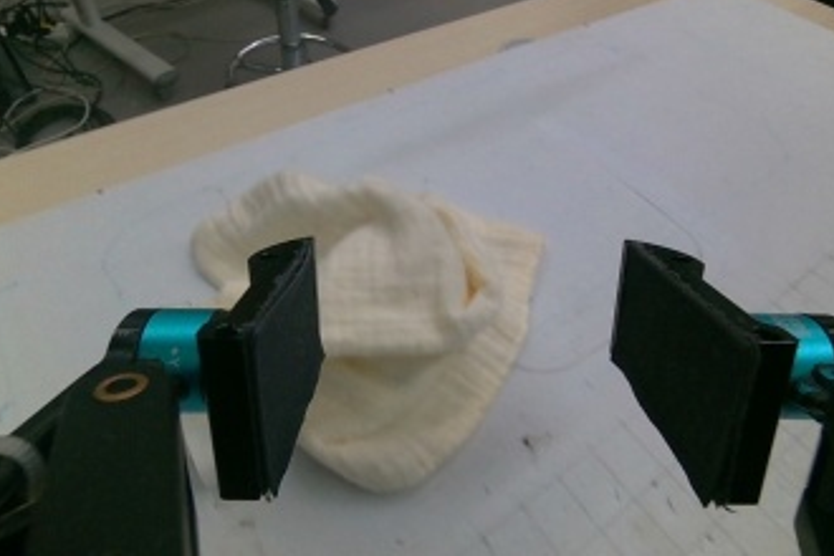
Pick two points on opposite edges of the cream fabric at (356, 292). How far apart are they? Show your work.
True size ≈ 11.2 cm
Opposite edges: (302, 446), (394, 187)
Apparent size = √((394 - 302)² + (446 - 187)²) = 275 px
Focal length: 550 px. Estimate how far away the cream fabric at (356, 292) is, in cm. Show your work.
Depth = focal length × true size / apparent size = 550 × 11.2 / 275 = 22.4 cm
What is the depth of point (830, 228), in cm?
32.7
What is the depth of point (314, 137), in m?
0.35
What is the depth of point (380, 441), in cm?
22.1
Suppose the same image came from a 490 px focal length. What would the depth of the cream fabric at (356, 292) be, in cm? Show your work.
Depth = focal length × true size / apparent size = 490 × 11.2 / 275 = 20.0 cm
